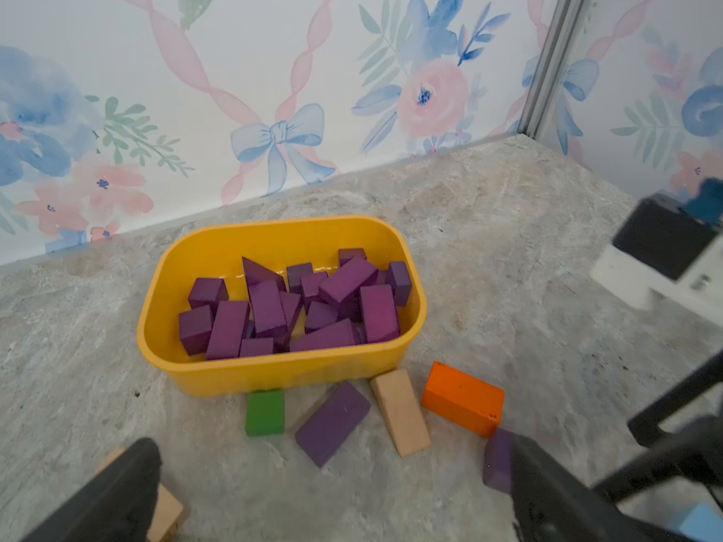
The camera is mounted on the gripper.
Question: Which of the gripper's sides, left or right, faces away from the purple cube seen at (498,460) from the wrist camera's view?
Answer: left

Question: The purple cube seen at (498,460) lands on which side, left or right, if the image is flipped side-to-side?
Answer: left

